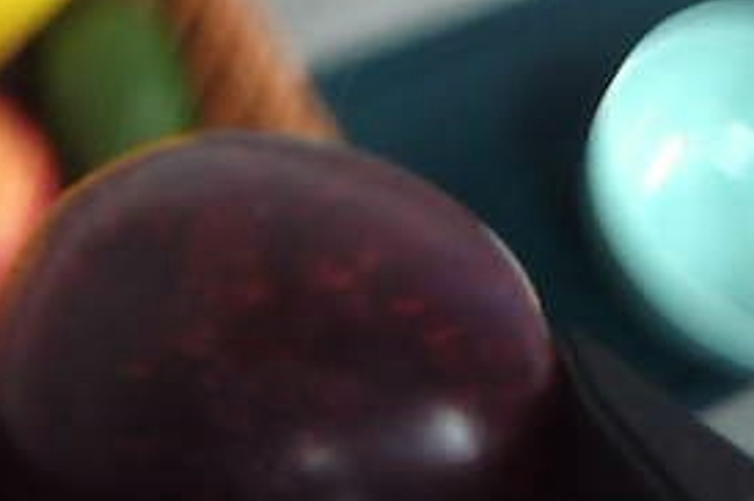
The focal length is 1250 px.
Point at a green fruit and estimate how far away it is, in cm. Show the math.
Location: (116, 89)
Opposite edges: (42, 98), (177, 43)
Apparent size = sqrt((177 - 42)**2 + (98 - 43)**2) = 146 px
True size ~ 4.6 cm
Distance from the camera = focal length * true size / apparent size = 1250 * 4.6 / 146 = 39.4 cm
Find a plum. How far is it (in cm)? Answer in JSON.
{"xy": [262, 425], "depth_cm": 9.3}
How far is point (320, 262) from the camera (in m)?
0.101
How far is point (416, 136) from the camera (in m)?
0.447
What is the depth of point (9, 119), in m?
0.361
